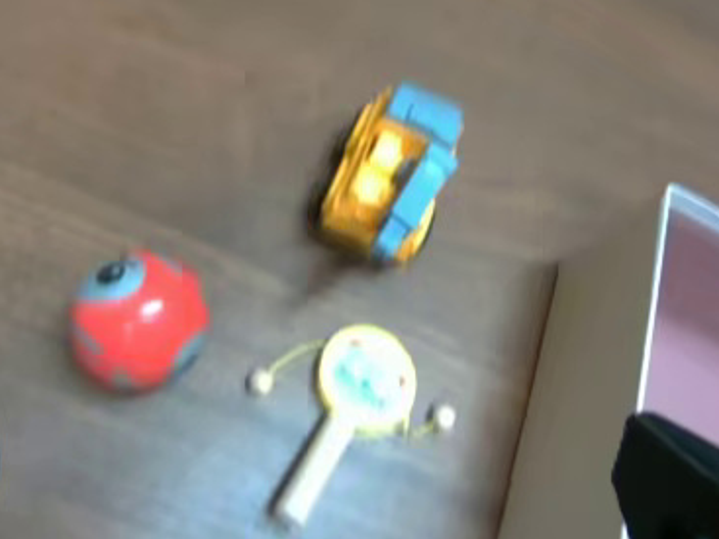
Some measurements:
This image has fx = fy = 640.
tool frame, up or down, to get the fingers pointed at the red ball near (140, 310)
Down.
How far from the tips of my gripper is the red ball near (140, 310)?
174 mm.
